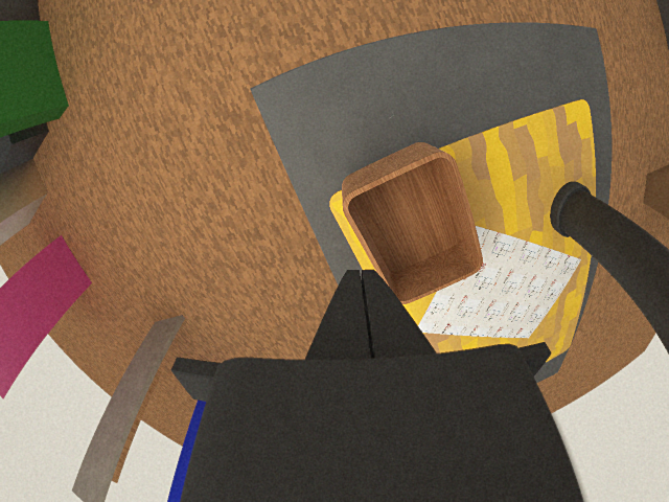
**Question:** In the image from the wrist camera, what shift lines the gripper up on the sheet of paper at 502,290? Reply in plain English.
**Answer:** Jog 27.5 cm to the right and 19.2 cm down.

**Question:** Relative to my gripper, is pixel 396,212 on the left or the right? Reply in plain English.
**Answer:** For pixel 396,212, it's right.

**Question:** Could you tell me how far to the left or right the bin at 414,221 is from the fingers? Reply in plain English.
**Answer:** Something like 9.1 cm to the right.

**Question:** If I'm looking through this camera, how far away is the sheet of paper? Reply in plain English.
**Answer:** Somewhere near 39.3 cm.

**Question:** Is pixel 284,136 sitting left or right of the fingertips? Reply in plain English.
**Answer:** For pixel 284,136, it's left.

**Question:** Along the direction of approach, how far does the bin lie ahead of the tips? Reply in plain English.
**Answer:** 20.8 cm forward.

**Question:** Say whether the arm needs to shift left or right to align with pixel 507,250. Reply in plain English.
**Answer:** It's right for pixel 507,250.

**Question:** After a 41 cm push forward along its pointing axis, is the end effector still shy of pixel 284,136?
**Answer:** no

